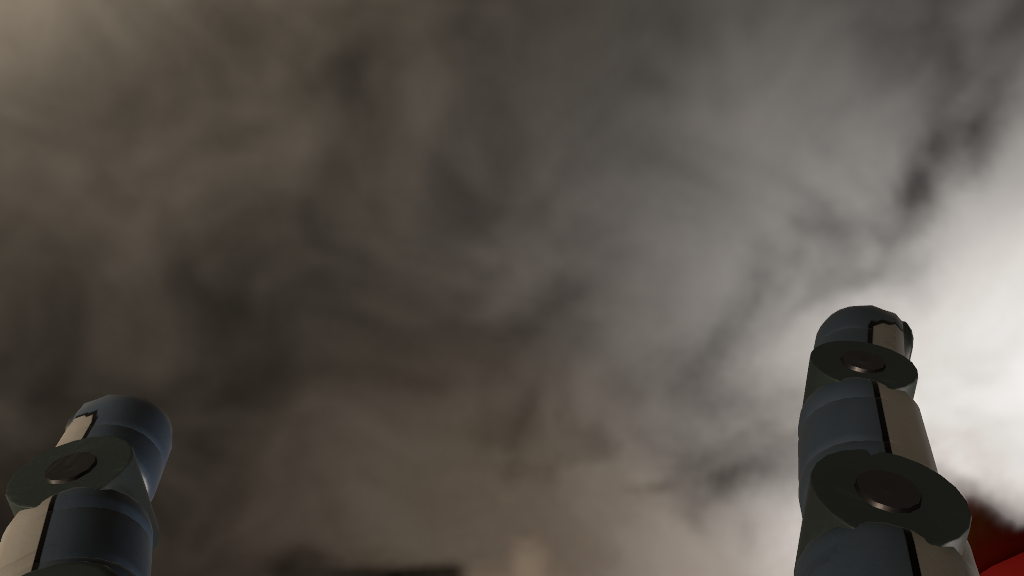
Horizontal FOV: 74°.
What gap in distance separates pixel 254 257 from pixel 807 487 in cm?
15.9

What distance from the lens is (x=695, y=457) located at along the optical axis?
0.221 m

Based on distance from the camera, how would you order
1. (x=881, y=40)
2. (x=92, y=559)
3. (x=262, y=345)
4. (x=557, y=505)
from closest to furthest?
(x=92, y=559)
(x=881, y=40)
(x=262, y=345)
(x=557, y=505)

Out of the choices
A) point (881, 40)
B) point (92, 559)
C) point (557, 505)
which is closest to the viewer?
point (92, 559)

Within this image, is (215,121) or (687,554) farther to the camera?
(687,554)

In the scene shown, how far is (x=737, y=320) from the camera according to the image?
0.202 metres

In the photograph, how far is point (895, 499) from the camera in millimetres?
68

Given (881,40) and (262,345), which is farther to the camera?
(262,345)

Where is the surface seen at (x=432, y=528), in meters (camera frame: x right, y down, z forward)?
(-0.027, 0.082, 0.232)

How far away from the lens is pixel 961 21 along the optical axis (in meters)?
0.169

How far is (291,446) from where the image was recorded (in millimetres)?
218

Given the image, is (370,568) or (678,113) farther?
(370,568)

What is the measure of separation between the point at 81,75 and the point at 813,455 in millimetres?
186

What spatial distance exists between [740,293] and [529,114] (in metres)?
0.080

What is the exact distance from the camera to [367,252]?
0.192 meters

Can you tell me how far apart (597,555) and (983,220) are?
6.25 inches

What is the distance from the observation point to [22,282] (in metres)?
0.195

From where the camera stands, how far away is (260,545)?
0.234m

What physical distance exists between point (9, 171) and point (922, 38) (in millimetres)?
239

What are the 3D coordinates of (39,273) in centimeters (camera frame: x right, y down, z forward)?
(-13.4, -0.4, 19.4)

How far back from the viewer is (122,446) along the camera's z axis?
0.325 feet

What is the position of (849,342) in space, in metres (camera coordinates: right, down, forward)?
(0.050, 0.008, 0.100)

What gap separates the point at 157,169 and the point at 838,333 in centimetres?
16.9
